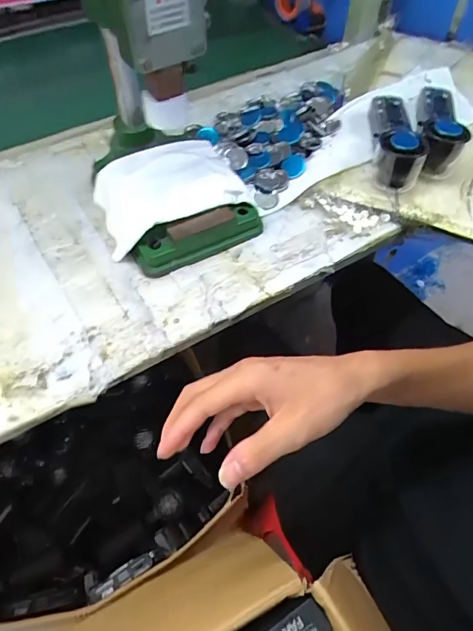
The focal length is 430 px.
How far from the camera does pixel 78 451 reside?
891 mm

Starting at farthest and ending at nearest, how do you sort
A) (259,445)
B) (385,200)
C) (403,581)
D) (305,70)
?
1. (305,70)
2. (385,200)
3. (403,581)
4. (259,445)

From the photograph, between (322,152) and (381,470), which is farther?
(322,152)

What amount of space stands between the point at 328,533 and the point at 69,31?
83.0 centimetres

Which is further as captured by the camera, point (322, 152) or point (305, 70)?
point (305, 70)

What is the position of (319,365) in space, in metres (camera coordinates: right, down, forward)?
(0.062, 0.037, 0.318)

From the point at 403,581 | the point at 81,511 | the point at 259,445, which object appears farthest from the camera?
the point at 81,511

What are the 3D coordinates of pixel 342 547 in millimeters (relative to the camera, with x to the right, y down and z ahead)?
(112, 244, 452)

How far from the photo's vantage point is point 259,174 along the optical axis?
546 millimetres

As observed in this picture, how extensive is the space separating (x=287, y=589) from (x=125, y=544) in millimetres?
514

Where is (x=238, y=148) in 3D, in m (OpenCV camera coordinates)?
(0.002, -0.219, 0.556)

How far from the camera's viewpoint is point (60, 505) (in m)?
0.843

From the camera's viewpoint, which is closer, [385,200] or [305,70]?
[385,200]

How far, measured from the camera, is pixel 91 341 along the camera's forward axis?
16.82 inches

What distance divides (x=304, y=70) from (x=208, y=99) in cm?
15.7

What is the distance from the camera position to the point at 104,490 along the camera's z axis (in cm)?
89.0

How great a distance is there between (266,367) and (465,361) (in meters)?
0.172

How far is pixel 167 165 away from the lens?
515mm

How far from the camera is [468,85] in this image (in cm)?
61.9

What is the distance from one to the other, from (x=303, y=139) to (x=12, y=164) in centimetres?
41.0

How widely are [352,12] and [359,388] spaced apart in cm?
63.3

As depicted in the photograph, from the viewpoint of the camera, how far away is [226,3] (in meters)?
0.705

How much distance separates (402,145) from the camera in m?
0.474
